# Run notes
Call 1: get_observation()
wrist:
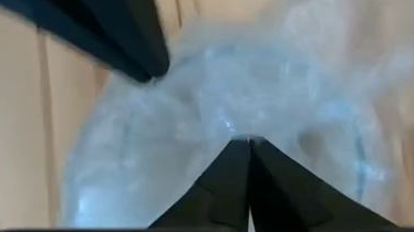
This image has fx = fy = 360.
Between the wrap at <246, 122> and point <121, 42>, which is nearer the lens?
Point <121, 42>
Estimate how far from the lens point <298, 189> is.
7.1 centimetres
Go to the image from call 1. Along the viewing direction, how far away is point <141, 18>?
11.5 centimetres
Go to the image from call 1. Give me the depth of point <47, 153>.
24.4 centimetres
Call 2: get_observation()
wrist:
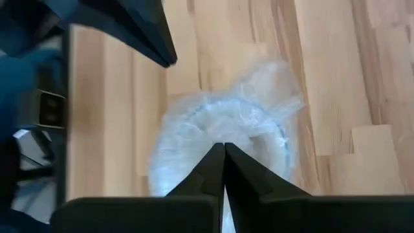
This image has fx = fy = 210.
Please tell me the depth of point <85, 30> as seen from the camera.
30.1 centimetres
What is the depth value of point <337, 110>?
25.1 centimetres
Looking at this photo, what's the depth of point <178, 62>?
28.0 centimetres
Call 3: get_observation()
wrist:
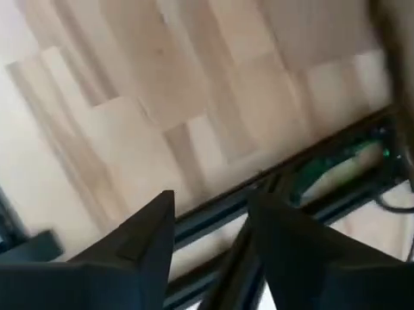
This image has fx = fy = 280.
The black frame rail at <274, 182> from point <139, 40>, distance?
17.4 centimetres
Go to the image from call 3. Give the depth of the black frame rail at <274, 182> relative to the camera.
26.1 centimetres
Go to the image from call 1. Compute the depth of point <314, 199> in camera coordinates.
6.7 centimetres
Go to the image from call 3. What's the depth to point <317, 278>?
6.3 centimetres
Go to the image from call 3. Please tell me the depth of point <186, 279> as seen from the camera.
26.0 centimetres
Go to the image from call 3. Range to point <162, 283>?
7.9 centimetres
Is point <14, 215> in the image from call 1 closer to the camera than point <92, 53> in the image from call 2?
Yes
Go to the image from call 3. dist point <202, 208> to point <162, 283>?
18.3 centimetres
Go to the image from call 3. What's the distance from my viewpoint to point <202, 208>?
26.2 centimetres
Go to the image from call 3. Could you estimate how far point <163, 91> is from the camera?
24.6 centimetres
